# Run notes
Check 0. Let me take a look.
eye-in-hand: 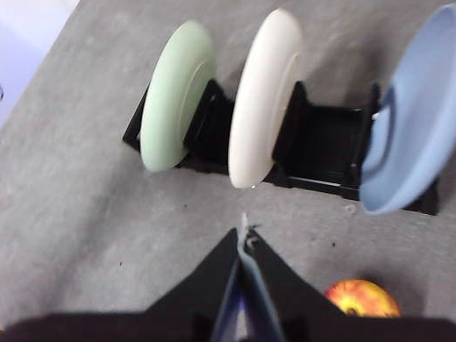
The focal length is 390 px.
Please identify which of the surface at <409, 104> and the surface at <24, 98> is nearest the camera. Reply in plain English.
Of the surface at <409, 104> and the surface at <24, 98>, the camera is closer to the surface at <409, 104>.
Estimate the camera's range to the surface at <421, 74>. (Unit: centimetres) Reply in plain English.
Relative to the camera, the surface at <421, 74> sits at a depth of 38.1 cm.
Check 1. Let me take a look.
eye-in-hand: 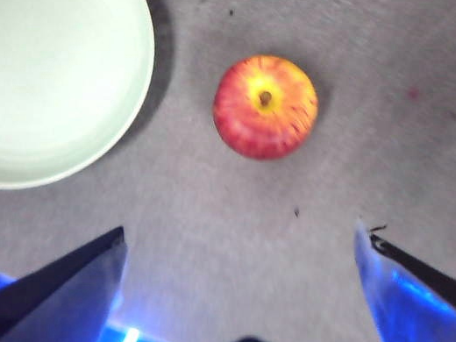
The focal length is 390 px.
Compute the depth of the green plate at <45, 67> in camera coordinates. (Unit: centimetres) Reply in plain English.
Along the camera's viewing axis, the green plate at <45, 67> is 30.8 cm out.
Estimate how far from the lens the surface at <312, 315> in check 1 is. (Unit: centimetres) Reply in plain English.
By my estimate, the surface at <312, 315> in check 1 is 30.7 cm from the camera.
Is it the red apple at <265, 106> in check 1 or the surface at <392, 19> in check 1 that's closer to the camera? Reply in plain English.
Measured from the camera, the closer of the red apple at <265, 106> in check 1 and the surface at <392, 19> in check 1 is the red apple at <265, 106> in check 1.
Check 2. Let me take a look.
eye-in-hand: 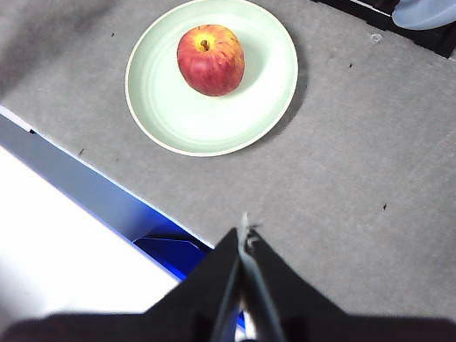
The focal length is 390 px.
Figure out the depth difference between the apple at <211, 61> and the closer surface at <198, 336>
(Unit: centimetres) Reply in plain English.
The depth of the apple at <211, 61> exceeds that of the surface at <198, 336> by 33.5 cm.
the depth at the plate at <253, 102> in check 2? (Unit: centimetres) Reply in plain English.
The distance between the lens and the plate at <253, 102> in check 2 is 45.0 cm.
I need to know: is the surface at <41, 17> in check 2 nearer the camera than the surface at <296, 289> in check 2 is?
no
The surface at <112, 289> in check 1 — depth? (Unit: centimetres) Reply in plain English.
From the lens, the surface at <112, 289> in check 1 is about 11.7 cm away.
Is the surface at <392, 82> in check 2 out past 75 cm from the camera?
no
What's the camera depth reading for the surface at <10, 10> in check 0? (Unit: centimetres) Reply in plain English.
Along the camera's viewing axis, the surface at <10, 10> in check 0 is 117.3 cm out.
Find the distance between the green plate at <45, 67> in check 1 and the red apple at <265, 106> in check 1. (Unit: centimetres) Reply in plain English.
As the crow flies, the green plate at <45, 67> in check 1 to the red apple at <265, 106> in check 1 is 17.7 cm.
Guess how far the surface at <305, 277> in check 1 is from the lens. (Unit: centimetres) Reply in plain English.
The camera is separated from the surface at <305, 277> in check 1 by 30.8 cm.
